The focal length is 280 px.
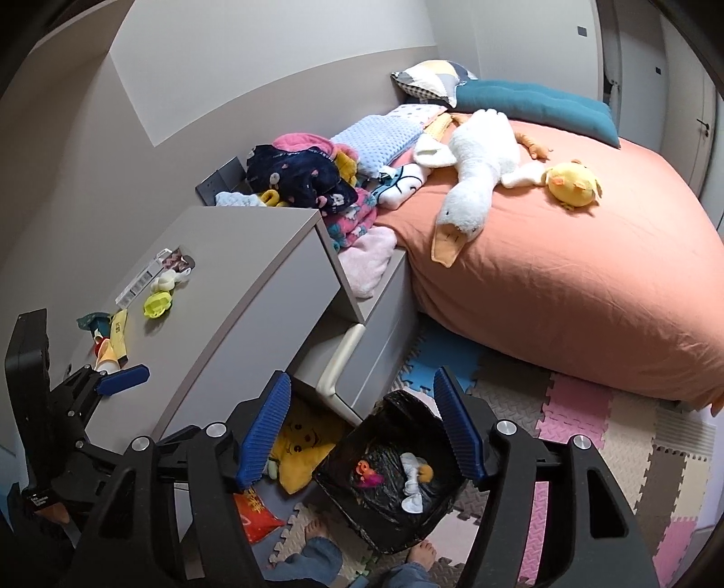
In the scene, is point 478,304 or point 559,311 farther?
point 478,304

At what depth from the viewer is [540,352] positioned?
0.773 metres

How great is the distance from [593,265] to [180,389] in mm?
914

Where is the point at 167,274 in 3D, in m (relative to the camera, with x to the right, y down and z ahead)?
(-0.333, -0.050, 0.390)

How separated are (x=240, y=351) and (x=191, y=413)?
0.115m

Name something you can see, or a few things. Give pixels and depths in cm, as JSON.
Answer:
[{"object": "yellow plush", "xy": [301, 446], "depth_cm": 81.8}]

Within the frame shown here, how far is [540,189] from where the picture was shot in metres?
0.764

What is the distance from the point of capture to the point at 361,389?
754 millimetres

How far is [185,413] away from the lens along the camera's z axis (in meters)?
0.288

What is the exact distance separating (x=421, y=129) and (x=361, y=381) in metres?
0.991

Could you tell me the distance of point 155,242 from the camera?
580mm

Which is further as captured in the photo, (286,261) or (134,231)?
(134,231)

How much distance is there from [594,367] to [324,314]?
89.2 cm

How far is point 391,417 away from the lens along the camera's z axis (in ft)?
2.507

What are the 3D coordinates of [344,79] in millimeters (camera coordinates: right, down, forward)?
(-82, -1037, 976)

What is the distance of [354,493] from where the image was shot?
70.4cm

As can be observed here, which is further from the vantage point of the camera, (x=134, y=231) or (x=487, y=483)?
(x=134, y=231)

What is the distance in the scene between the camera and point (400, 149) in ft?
2.853
